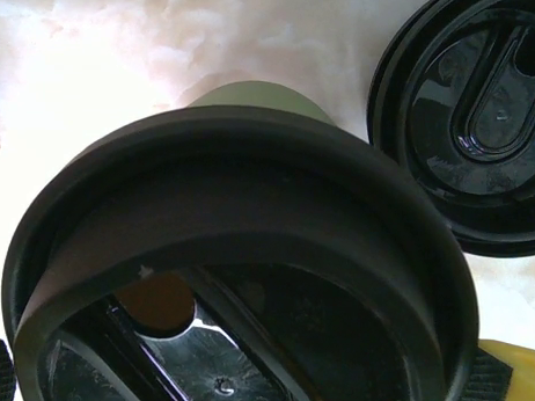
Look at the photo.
The lateral offset of the black lid near x=486, y=101 from the gripper fingertips is 3.4 in to the right.
On the wrist cam picture, the black lid near x=486, y=101 is away from where the fingers aim, vertically, by 1.3 in up.
The distance from the camera to the black lid near x=486, y=101 is 6.0 in.
